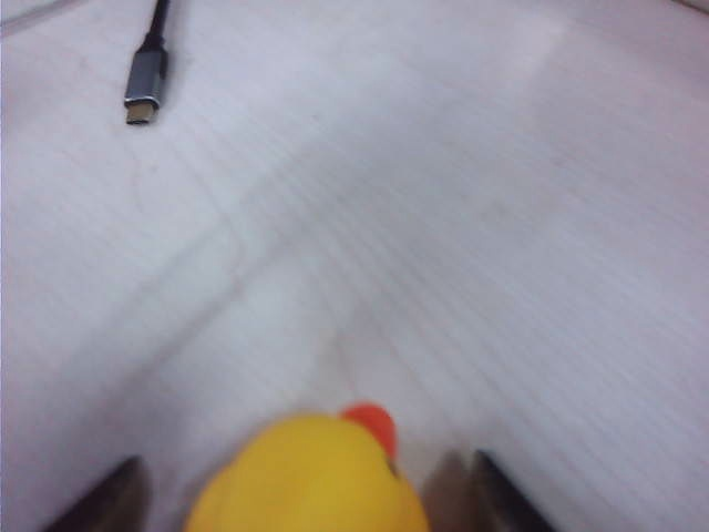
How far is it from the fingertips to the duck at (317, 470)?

~18 millimeters.

